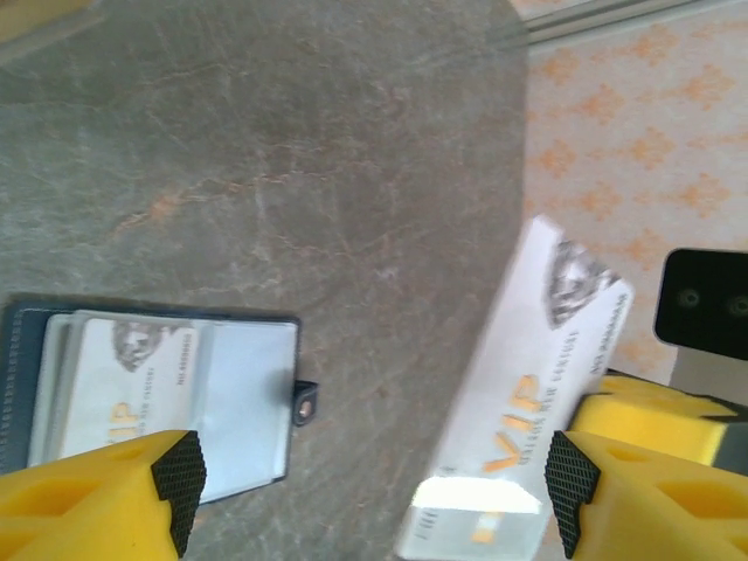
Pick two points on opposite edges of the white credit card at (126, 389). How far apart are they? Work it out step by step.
Actual size ≈ 5.6 cm
Opposite edges: (72, 383), (191, 396)
Apparent size = sqrt((191 - 72)^2 + (396 - 383)^2) = 120 px
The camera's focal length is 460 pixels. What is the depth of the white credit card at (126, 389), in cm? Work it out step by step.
Depth = focal length * actual size / apparent size = 460 * 5.6 / 120 = 21.5 cm
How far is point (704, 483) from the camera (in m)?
0.070
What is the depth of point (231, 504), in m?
0.265
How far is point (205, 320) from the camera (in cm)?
23.9
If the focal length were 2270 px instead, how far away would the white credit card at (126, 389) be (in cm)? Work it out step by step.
Depth = focal length * actual size / apparent size = 2270 * 5.6 / 120 = 105.9 cm
